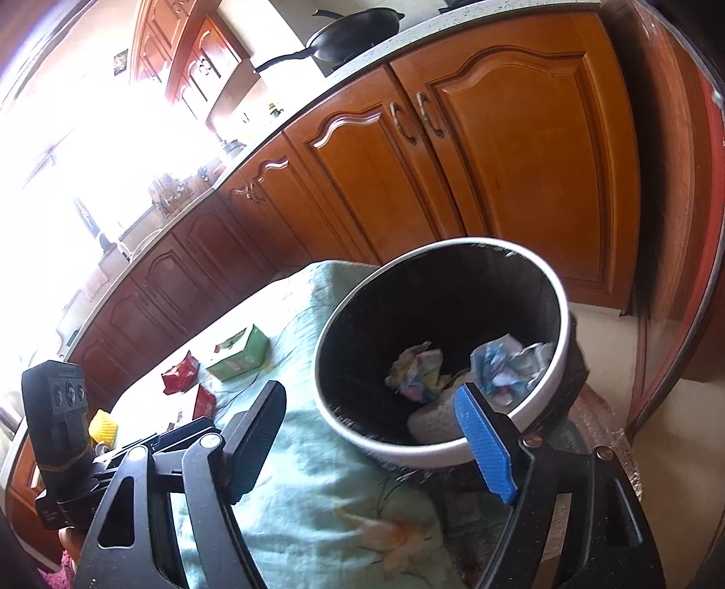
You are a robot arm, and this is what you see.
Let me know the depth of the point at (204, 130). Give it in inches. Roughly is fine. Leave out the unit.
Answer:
55
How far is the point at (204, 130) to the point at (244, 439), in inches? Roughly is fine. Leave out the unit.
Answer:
85
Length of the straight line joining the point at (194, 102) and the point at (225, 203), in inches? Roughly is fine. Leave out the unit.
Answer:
31
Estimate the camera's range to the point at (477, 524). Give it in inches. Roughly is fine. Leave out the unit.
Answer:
9
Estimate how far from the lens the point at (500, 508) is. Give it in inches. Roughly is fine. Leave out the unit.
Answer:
9
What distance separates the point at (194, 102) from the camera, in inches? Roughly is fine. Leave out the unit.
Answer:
44
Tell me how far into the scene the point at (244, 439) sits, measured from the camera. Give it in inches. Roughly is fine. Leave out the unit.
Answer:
3
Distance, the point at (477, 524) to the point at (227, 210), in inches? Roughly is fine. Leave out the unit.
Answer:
64
